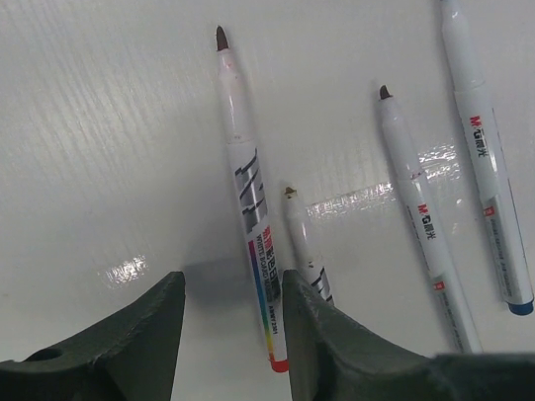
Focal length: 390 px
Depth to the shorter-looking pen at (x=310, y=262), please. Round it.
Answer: 0.15 metres
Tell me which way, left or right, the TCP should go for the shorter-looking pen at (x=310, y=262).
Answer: right
